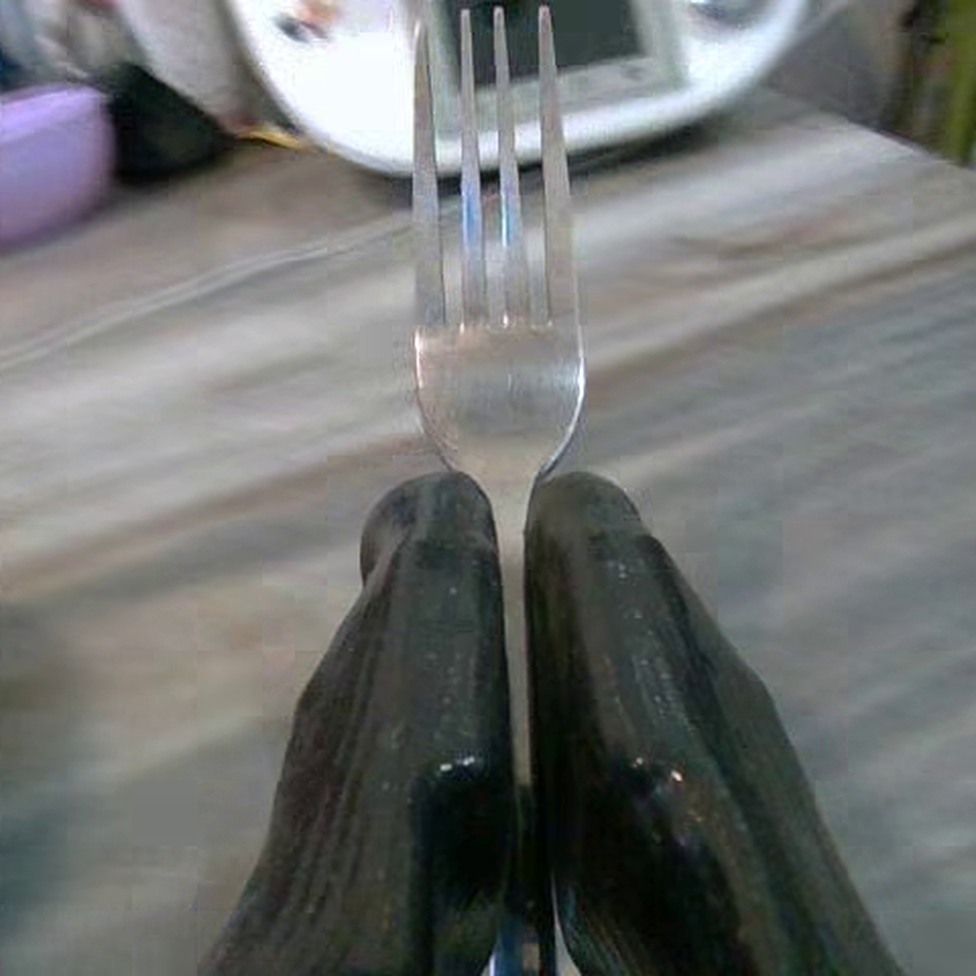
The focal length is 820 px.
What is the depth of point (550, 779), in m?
0.069
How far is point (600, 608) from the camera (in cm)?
6.8
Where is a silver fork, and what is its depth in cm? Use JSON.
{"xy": [501, 360], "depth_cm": 12.4}
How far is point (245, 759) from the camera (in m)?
0.157
